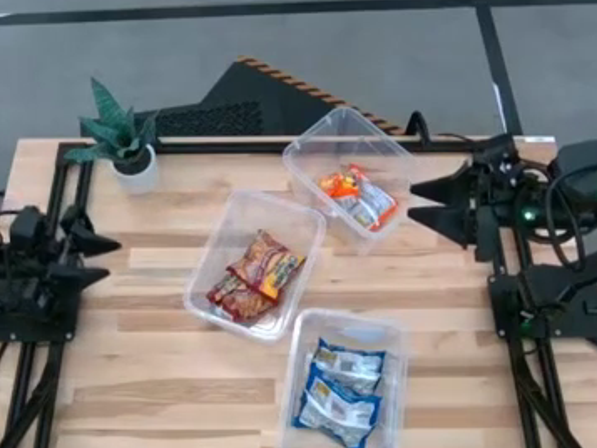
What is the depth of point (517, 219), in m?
0.611
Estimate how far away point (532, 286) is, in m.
0.906
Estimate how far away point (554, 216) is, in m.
0.598
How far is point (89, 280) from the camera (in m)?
0.736
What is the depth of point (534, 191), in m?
0.596
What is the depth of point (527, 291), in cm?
91.8
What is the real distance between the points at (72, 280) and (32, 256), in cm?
6.5
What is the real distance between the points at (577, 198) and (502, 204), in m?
0.082
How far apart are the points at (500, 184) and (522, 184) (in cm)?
2.3
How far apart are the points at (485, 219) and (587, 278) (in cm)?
42.0
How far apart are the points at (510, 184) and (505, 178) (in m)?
0.010
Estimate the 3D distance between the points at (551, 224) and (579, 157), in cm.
10.0
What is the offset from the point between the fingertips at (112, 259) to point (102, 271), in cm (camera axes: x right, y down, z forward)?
-0.7, 1.4, -2.3
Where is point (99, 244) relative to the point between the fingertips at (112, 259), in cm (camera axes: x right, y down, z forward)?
-2.6, -2.0, 2.0
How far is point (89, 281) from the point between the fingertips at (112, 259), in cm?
4.3
